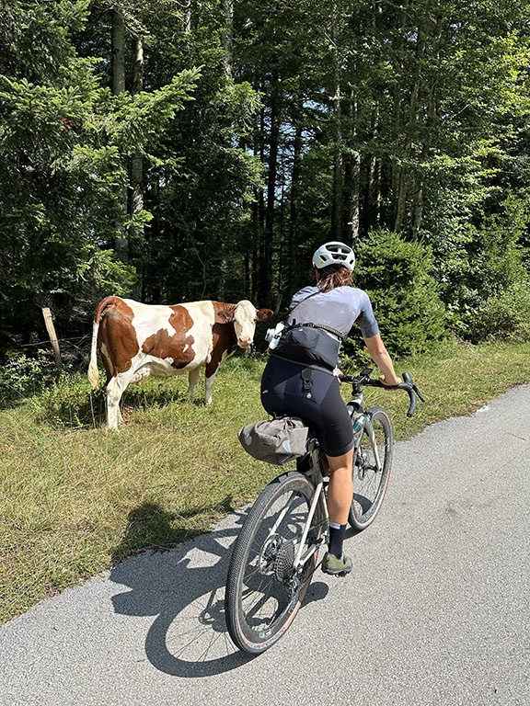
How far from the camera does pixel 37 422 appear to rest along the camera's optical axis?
219 inches

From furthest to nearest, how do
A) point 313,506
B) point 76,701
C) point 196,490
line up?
point 196,490 → point 313,506 → point 76,701

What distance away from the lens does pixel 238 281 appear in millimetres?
16766

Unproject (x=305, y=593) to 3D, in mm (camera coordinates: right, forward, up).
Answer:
(227, 2625, -1365)

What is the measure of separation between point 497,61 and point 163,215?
8.57 meters

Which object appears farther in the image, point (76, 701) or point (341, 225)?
point (341, 225)

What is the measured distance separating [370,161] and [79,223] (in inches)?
488

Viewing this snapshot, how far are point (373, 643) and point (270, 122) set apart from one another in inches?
760

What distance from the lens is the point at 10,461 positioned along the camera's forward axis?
167 inches

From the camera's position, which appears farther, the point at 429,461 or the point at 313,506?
the point at 429,461

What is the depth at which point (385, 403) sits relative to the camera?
249 inches

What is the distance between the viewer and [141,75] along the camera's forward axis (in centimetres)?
1080

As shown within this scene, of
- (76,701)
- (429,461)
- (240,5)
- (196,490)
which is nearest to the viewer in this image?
(76,701)

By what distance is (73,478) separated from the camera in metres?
3.91

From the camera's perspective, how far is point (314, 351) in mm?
2453

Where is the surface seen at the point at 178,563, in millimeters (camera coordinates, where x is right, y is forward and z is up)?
(-577, 3068, -1394)

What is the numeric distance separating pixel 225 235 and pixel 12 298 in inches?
245

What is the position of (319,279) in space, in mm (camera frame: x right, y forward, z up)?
(333, 2811, 444)

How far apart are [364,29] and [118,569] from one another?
1332 cm

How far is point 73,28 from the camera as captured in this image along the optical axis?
6.55 meters

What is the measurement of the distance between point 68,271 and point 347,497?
19.6 ft

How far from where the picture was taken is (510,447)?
5.19 m

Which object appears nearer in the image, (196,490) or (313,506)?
(313,506)
